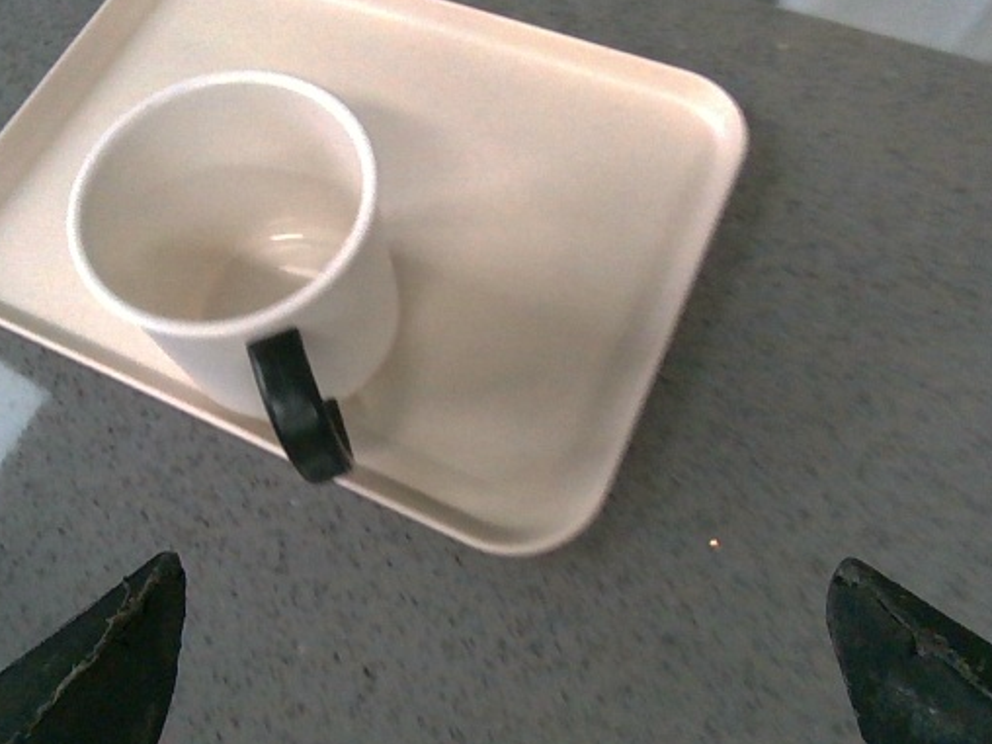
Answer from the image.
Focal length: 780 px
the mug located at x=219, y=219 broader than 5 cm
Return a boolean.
true

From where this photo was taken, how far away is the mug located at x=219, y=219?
12 in

